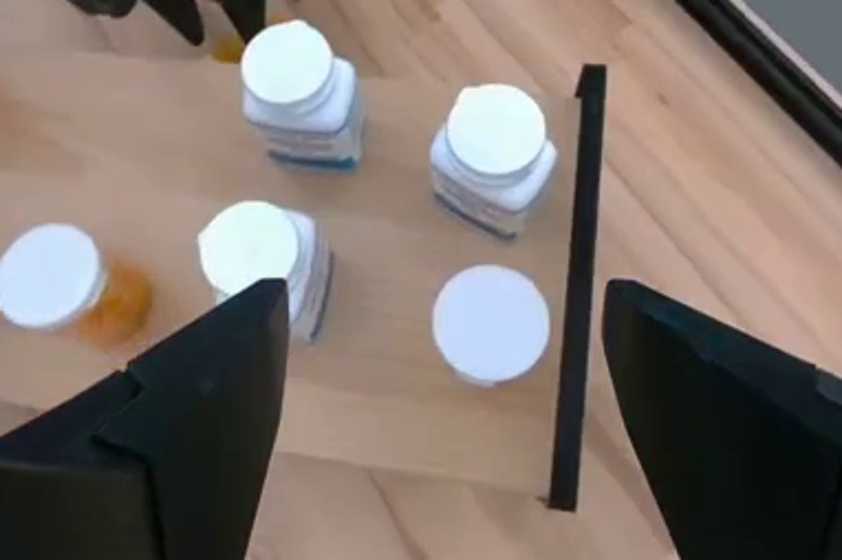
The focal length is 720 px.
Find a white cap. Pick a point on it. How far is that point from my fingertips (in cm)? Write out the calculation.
Where the fingertips would meet: at (456, 304), depth ≈ 10.9 cm
White cap: at (492, 309), depth ≈ 27.8 cm
Forward = object depth − fingertip depth = 27.8 − 10.9 = 16.9 cm
Right of the fingertips ≈ 3.1 cm
Down from the fingertips ≈ 3.1 cm
Total distance = √(forward² + right² + down²) = √(16.9² + 3.1² + 3.1²) = 17.5 cm
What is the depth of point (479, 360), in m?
0.272
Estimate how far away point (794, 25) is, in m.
1.474
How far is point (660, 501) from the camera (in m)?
0.090
